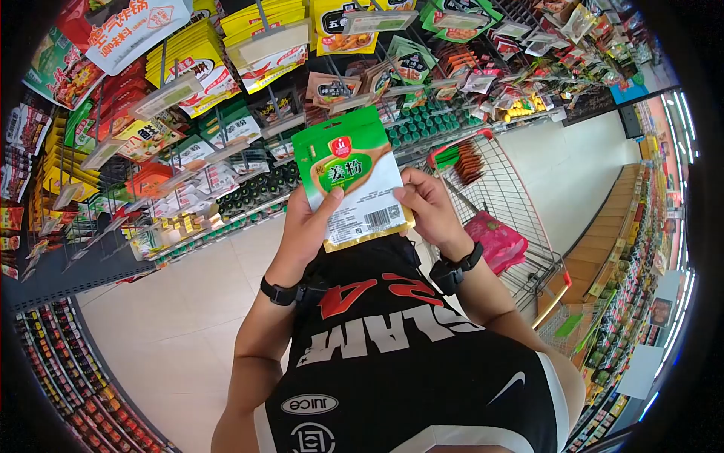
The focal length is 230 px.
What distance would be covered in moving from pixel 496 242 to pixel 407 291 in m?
0.730

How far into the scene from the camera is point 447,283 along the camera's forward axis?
316 millimetres

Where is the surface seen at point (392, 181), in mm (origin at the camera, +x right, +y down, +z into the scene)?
(57, -47, 308)

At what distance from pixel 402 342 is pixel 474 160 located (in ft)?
3.023

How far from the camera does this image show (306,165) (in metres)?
0.321

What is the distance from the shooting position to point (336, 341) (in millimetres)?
274

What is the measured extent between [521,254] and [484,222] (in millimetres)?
242

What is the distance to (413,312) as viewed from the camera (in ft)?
0.978

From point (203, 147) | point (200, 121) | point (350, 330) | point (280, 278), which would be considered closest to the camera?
point (350, 330)

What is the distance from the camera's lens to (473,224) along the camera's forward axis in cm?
98.4

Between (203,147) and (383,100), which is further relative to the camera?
(383,100)

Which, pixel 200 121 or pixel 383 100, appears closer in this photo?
pixel 200 121

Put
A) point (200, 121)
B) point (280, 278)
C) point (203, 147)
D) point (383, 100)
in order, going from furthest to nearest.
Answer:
point (383, 100) → point (203, 147) → point (200, 121) → point (280, 278)

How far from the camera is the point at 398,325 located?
0.287 m

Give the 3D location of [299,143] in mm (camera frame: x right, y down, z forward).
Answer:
(-73, -107, 322)

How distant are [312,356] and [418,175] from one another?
0.272 metres

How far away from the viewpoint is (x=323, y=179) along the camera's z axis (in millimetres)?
320

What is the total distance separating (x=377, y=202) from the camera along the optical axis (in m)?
0.310

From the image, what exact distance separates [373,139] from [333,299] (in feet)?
0.809

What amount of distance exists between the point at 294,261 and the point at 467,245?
0.843 ft

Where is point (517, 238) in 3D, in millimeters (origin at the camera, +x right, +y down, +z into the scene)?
(722, 95, 806)

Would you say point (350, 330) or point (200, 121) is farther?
point (200, 121)

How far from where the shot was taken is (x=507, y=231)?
0.841 m
